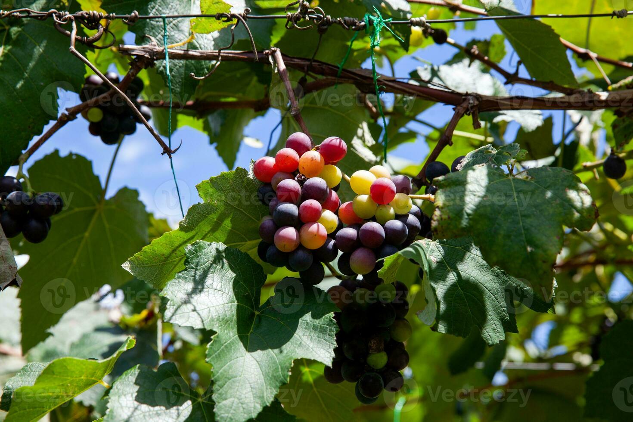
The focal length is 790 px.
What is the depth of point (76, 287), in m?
0.800
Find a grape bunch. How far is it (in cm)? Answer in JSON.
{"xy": [301, 206], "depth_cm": 57.1}
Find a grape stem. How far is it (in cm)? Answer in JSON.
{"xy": [288, 88], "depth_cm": 63.8}
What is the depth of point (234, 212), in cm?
61.1
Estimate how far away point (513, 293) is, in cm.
59.4
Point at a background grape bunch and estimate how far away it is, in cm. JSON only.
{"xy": [113, 109], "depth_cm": 78.0}
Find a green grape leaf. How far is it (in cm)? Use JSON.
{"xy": [76, 243], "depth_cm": 81.4}
